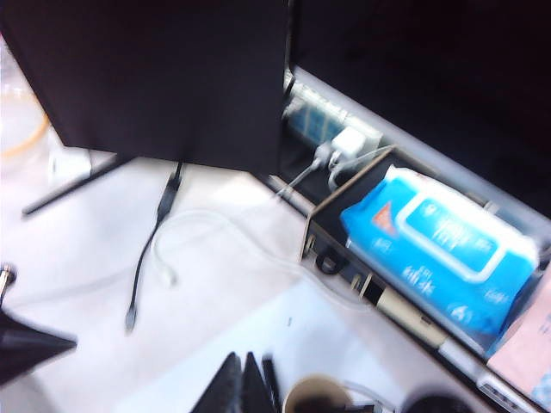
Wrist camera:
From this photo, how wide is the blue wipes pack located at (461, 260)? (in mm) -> 137 millimetres.
